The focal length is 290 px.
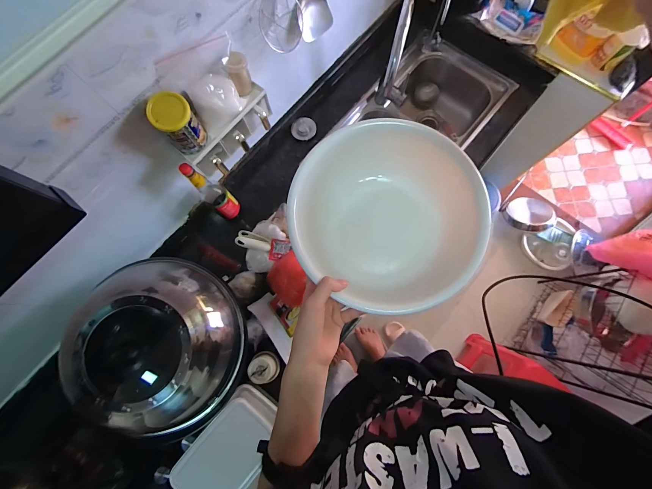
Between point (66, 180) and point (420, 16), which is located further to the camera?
point (420, 16)

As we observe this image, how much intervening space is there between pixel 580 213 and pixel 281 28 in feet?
6.71

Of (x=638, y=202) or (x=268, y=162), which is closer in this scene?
(x=268, y=162)

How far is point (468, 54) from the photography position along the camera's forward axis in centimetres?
106.5

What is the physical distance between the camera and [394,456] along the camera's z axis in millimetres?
274

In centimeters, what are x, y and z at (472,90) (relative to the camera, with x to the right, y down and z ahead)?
(54.3, -57.0, 108.8)

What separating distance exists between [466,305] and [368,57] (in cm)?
129.1

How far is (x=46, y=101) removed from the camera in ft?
1.42

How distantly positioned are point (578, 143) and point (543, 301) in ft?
3.53

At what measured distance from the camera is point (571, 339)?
1.26m

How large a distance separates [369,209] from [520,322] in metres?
1.63

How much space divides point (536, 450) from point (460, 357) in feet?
4.74

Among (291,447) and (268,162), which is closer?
(291,447)

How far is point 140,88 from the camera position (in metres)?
0.54

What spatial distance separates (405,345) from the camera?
2.723ft

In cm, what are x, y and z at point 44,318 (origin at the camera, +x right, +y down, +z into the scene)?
(-65.1, 17.0, 67.7)

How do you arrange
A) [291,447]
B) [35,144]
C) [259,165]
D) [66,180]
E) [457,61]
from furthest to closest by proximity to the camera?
[457,61] → [259,165] → [66,180] → [35,144] → [291,447]

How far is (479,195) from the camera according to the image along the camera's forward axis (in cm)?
37.1

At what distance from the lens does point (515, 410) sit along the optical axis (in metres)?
0.31

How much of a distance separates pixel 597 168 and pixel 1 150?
2.60 metres

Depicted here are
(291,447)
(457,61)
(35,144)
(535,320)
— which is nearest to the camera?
(291,447)

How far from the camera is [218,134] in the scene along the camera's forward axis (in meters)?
0.65

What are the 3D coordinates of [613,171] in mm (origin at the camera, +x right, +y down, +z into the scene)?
(1776, -452, 1810)
